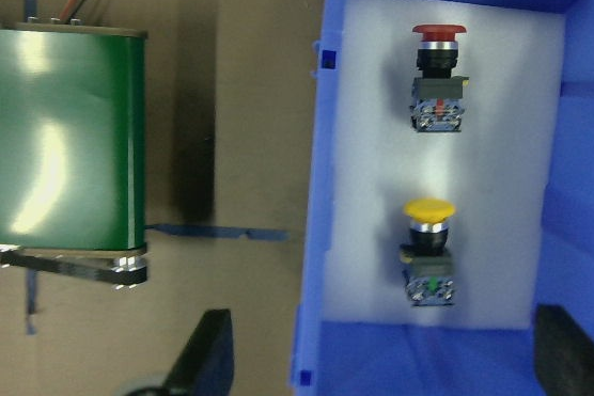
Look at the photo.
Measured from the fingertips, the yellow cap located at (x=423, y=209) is 8.4in away.
